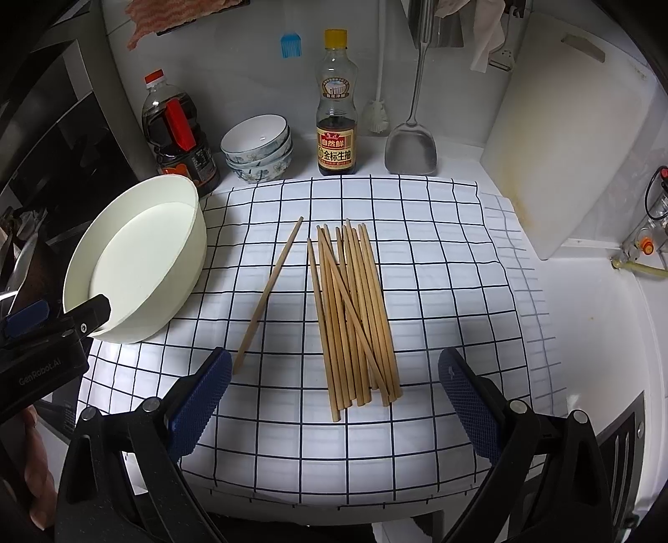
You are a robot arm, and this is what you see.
Looking at point (x=209, y=270) and point (x=262, y=459), the one further back is point (x=209, y=270).
Of point (x=282, y=132) and point (x=479, y=402), the one with the larger depth is point (x=282, y=132).
Checking point (x=458, y=451) against point (x=449, y=206), the farther from the camera turns out to be point (x=449, y=206).
Point (x=145, y=217) sits 366mm from the camera.
Going straight from point (x=449, y=206) to point (x=209, y=270) covers 381mm.
The distance separating point (x=262, y=459) and point (x=282, y=132) is roughly 432mm.
